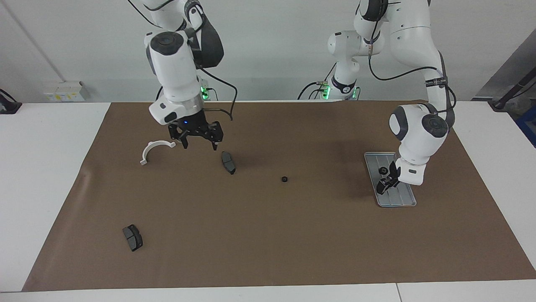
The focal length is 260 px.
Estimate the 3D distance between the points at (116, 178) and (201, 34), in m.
0.68
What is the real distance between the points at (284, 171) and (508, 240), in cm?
80.3
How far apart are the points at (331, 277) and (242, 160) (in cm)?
52.6
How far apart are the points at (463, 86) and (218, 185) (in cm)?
216.0
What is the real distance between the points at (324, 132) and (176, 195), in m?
0.66
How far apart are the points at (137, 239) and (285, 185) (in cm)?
53.9
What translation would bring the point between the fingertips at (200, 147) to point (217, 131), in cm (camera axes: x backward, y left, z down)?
7.7, -6.7, -4.1
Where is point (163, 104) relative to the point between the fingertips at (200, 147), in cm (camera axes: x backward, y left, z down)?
17.8, 4.4, -9.9
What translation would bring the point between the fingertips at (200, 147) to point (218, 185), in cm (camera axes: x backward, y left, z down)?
-18.0, -2.0, 14.2
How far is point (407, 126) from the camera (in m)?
0.73
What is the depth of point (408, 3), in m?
0.72
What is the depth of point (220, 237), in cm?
86.3
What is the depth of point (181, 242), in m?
0.85
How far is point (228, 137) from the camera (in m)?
1.11
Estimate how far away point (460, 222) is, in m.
0.91
